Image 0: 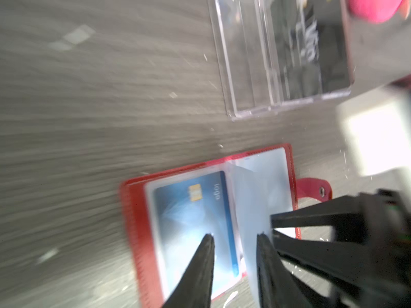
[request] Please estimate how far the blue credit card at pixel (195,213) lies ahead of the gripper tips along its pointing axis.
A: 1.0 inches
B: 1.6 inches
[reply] B: 1.6 inches
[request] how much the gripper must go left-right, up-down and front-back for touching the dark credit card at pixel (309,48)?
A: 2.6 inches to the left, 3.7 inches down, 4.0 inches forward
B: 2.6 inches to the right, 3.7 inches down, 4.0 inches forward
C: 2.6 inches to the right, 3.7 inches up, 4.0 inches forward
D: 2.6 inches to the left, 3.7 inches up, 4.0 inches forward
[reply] C: 2.6 inches to the right, 3.7 inches up, 4.0 inches forward
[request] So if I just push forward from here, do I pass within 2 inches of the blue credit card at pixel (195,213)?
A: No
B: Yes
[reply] B: Yes
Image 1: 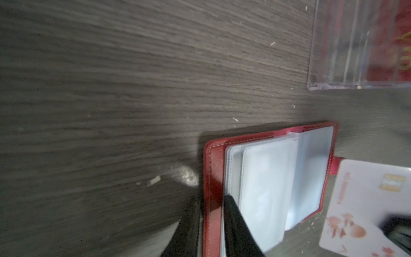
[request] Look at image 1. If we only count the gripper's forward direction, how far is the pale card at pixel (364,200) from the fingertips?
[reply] 0.5 inches
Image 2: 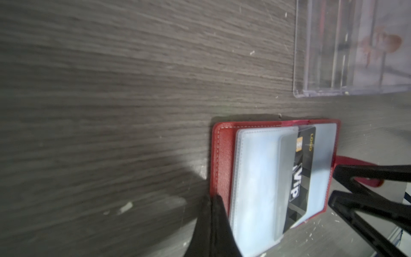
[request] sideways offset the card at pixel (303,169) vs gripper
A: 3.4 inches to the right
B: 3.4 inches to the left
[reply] A: 3.4 inches to the right
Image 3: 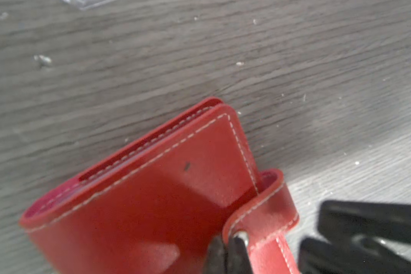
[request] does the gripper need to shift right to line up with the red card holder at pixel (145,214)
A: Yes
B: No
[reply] B: No
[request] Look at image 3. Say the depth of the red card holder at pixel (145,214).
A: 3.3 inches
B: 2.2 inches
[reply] A: 3.3 inches
